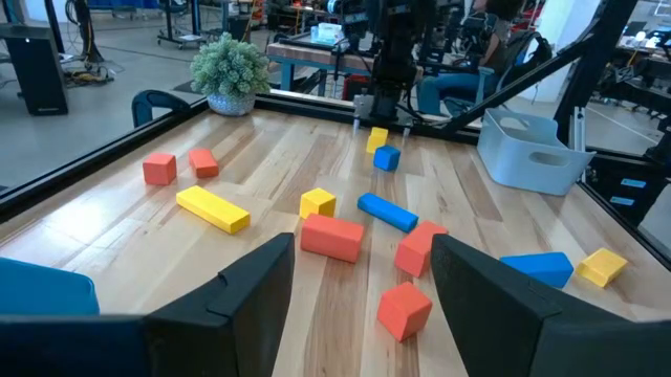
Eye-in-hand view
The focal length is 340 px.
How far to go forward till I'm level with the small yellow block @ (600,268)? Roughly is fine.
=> About 23cm along the axis.
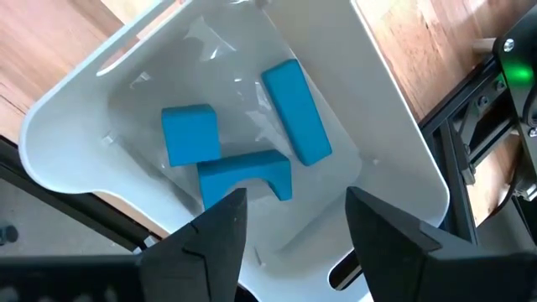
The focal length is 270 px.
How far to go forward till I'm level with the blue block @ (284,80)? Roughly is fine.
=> About 9cm along the axis.
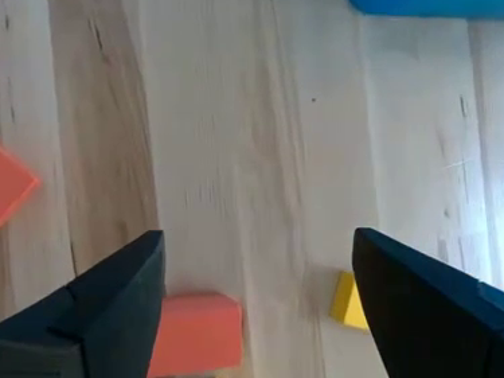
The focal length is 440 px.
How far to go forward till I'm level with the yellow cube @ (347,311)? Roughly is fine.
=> About 11cm along the axis.
